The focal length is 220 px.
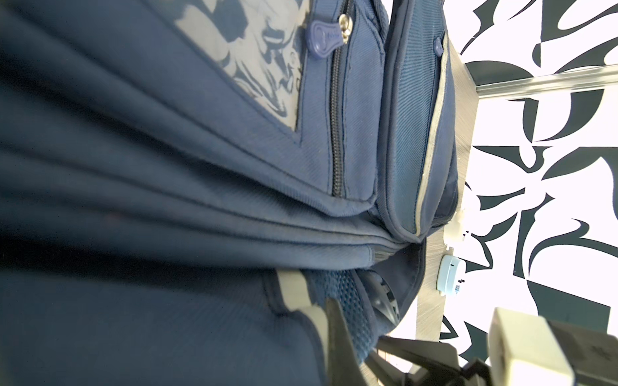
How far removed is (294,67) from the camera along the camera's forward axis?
10.5 cm

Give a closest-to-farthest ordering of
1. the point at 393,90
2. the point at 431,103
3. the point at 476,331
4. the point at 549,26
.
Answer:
the point at 393,90 → the point at 431,103 → the point at 549,26 → the point at 476,331

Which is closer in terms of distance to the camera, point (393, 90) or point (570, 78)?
point (393, 90)

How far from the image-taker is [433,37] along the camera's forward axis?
213mm

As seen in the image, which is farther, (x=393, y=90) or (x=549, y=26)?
(x=549, y=26)

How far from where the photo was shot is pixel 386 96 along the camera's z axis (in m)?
0.16

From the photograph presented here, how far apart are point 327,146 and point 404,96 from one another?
0.09 meters

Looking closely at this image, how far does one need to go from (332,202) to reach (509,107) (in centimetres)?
78.9

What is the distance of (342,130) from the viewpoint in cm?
12.8

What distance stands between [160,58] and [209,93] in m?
0.01

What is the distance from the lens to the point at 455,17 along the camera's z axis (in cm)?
43.4

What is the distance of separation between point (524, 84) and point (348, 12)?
733 mm

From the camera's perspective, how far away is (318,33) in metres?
0.11

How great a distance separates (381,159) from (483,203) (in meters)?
0.67

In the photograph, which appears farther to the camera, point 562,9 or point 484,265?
point 484,265

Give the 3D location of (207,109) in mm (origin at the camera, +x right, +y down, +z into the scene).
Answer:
(-29, -23, 66)

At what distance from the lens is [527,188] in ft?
1.87

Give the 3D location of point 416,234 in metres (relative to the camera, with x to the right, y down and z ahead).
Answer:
(0.108, 0.038, 0.219)

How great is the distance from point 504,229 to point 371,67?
0.69m

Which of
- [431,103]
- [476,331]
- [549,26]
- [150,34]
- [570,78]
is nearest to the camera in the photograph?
[150,34]

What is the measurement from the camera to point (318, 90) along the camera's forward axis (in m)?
0.12

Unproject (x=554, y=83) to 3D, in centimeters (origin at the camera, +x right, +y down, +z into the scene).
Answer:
(63.0, -26.3, 53.6)

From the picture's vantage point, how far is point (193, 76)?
0.207 feet
